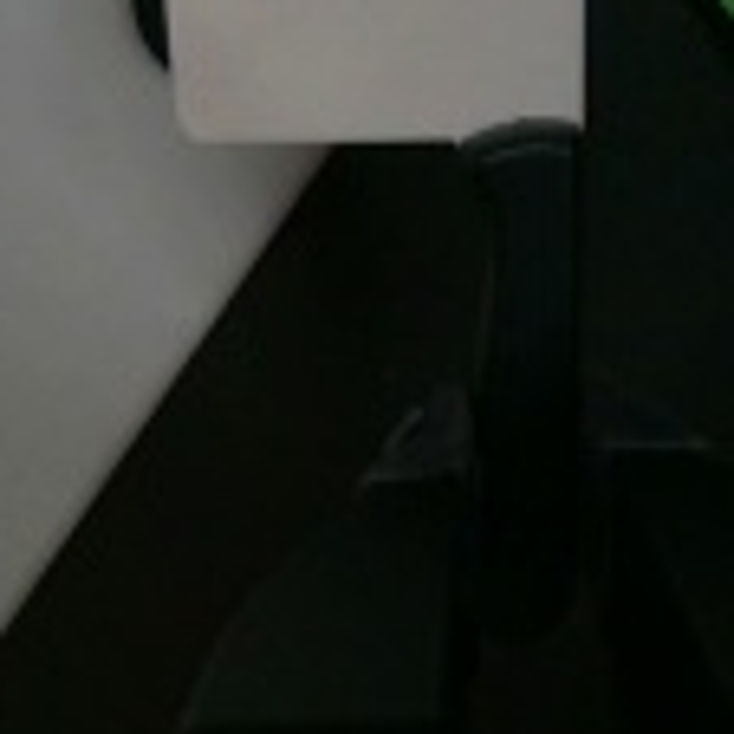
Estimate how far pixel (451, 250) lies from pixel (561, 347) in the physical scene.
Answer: 9.4 cm
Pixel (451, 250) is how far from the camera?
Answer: 20.7 cm
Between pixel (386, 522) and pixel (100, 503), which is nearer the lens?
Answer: pixel (386, 522)
